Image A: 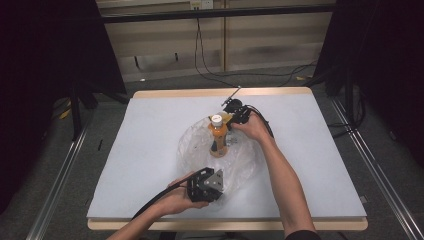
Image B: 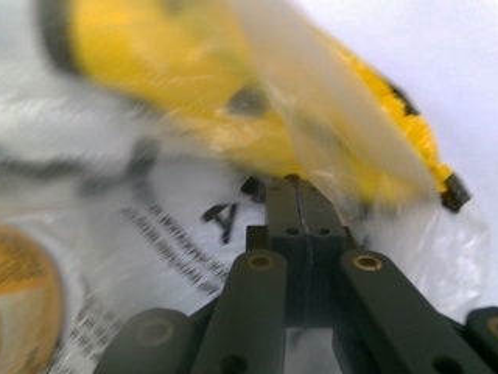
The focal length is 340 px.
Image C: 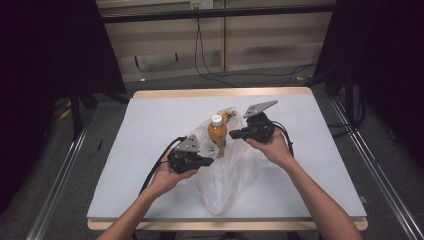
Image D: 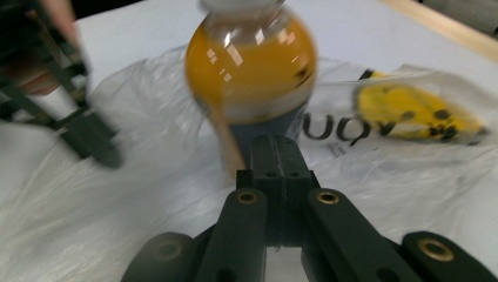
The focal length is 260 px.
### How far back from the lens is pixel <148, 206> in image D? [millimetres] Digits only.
214

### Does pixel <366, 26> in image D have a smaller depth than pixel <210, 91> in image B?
nope

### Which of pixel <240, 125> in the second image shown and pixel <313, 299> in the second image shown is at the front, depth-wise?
pixel <313, 299> in the second image shown

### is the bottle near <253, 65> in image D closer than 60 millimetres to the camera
nope

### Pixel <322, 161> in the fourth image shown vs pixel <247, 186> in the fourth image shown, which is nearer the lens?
pixel <247, 186> in the fourth image shown

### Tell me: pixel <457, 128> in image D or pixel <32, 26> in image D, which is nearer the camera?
pixel <32, 26> in image D

